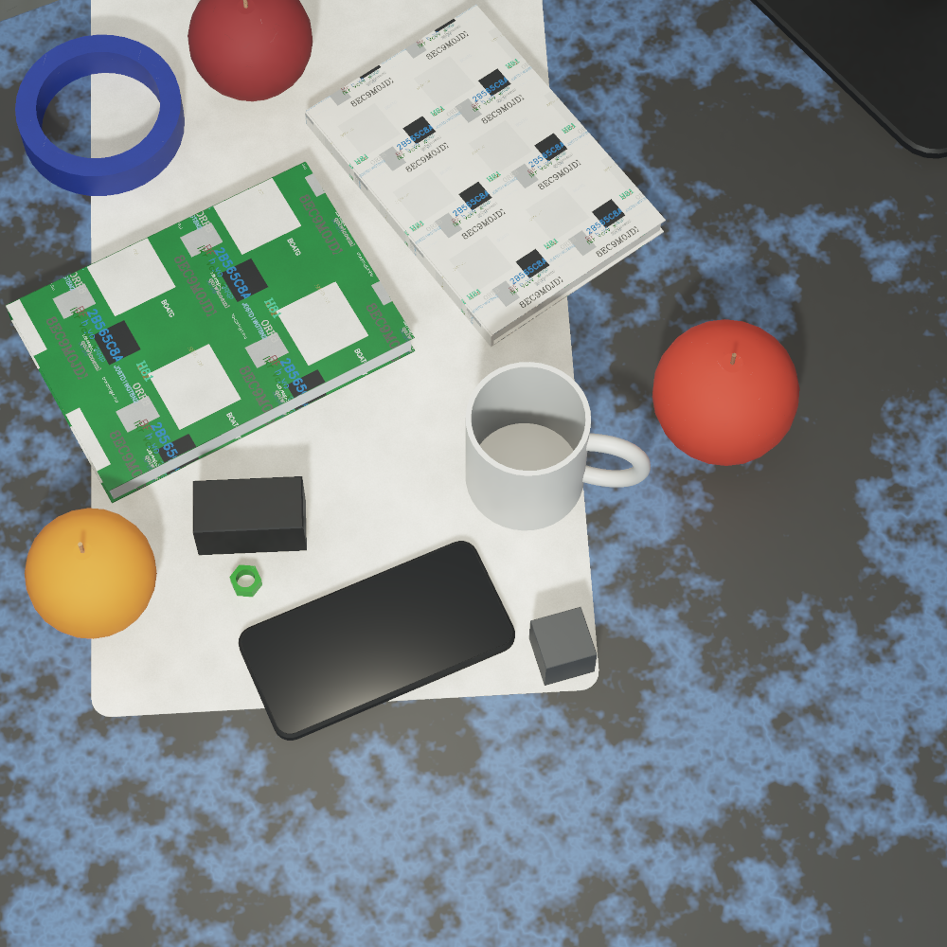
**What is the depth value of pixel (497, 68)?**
1.57 meters

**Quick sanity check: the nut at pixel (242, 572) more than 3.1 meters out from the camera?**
No

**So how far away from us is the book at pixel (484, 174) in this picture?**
1.54 meters

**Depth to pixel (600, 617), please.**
1.44 meters

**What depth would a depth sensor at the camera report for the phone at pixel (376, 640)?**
1.43 meters

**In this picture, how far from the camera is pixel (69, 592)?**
1.38 meters

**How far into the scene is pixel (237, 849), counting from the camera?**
1.39 meters

